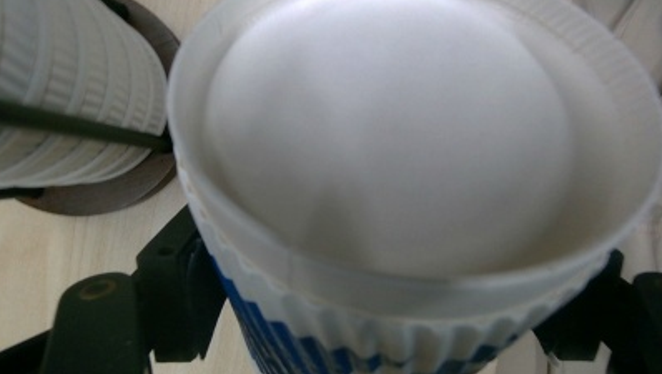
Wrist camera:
From the camera's point of view, is point (108, 10) or point (125, 180) farther away?
=> Point (125, 180).
how far away is point (25, 326) from the camera in this shot
=> 17.3 cm.
What is the range offset of point (182, 25) behind point (62, 34)?
=> 8.1 cm.
